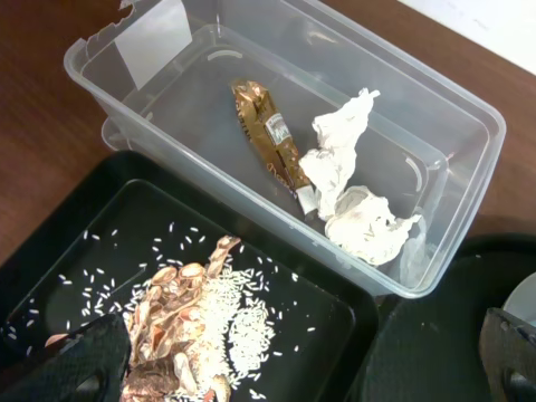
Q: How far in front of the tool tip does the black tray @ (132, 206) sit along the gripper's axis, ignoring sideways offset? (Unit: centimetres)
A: 22.6
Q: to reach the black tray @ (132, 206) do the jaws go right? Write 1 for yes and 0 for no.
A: 0
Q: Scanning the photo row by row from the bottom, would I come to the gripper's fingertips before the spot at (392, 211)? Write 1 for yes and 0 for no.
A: 1
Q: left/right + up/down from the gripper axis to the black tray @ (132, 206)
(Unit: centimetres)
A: 16.1 to the left and 7.8 down
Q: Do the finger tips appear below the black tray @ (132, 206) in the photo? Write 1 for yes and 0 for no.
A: 1
